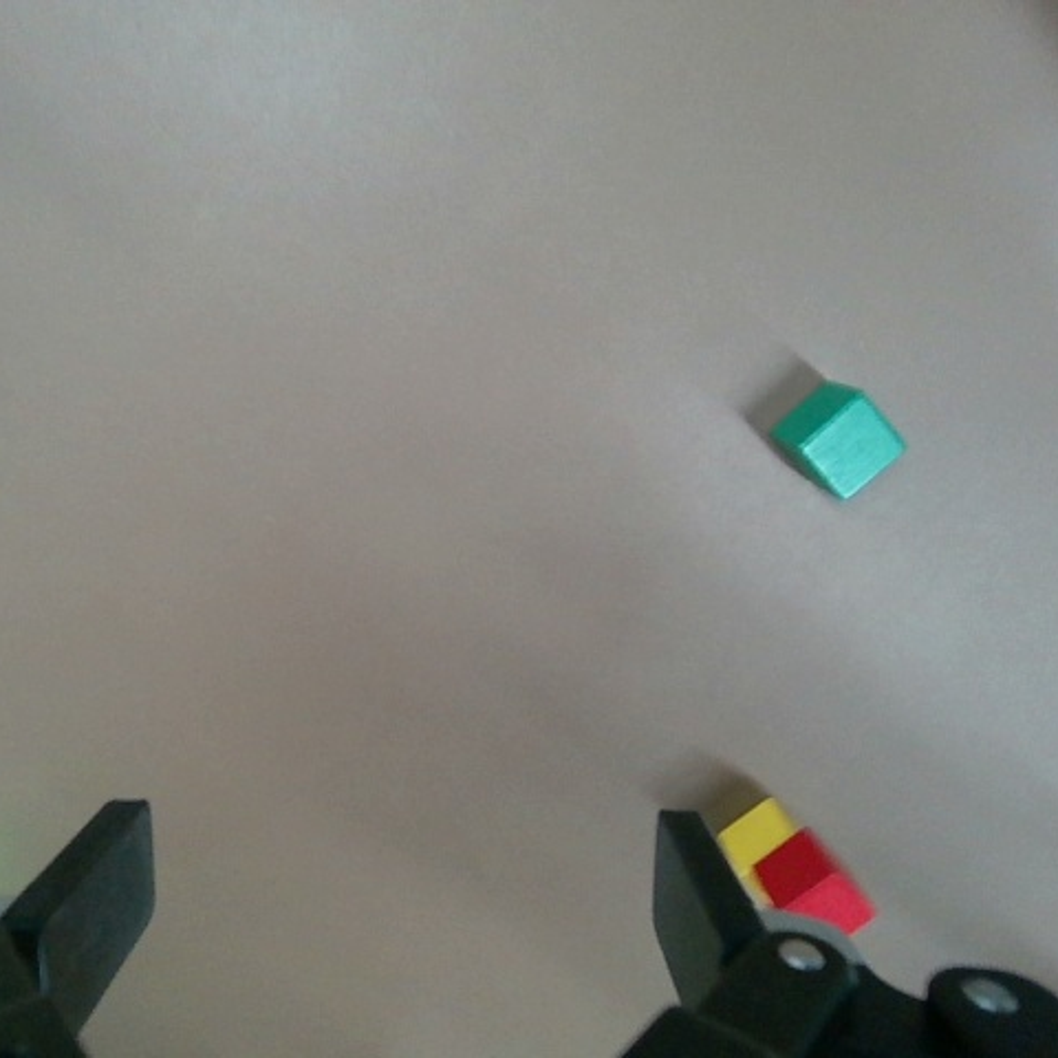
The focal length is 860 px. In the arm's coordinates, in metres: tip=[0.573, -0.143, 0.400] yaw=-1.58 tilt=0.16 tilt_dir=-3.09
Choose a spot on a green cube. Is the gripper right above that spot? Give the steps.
Green cube: pixel (840, 441)
Going straight down, the gripper lands at: (435, 480)
Offset right in the picture ≈ 0.242 m
Offset up in the picture ≈ 0.028 m
Picture right, in the arm's axes = (cos(yaw), sin(yaw)) = (cos(-1.58), sin(-1.58)) = (-0.009, -1.000)
Picture up, in the arm's axes = (-sin(yaw), cos(yaw)) = (1.000, -0.009)
Move = offset right × picture right + offset up × picture up = 0.242 × (-0.009, -1.000) + 0.028 × (1.000, -0.009) = (0.026, -0.242) m
Goal = tip + move = (0.573, -0.143) + (0.026, -0.242) = (0.599, -0.385) m
Distance to move = √(0.026² + (-0.242)²) = 0.243 m
Lined up (within 0.02 m)? 0.243 ≥ 0.02, so no
